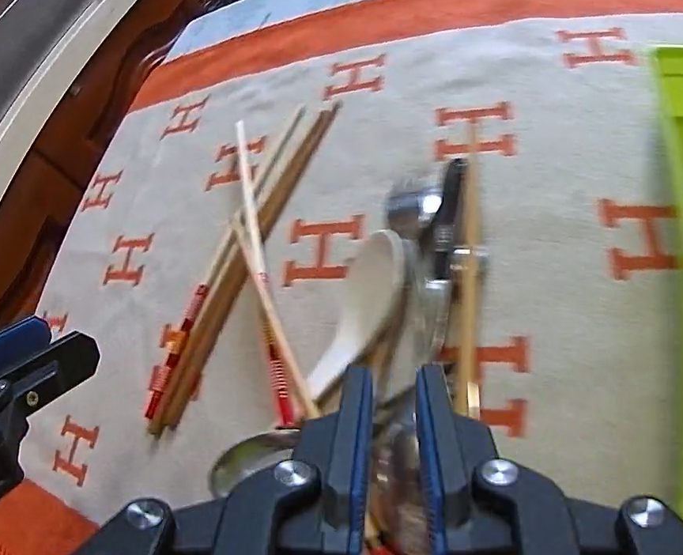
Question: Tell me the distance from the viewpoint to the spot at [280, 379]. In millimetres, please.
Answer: 244

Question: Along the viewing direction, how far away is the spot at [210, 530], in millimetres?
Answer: 73

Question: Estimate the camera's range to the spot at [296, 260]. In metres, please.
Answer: 0.278

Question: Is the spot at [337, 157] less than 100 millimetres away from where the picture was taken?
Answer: no

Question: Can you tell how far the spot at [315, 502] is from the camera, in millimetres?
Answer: 78

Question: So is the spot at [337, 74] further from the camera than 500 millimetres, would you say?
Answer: no

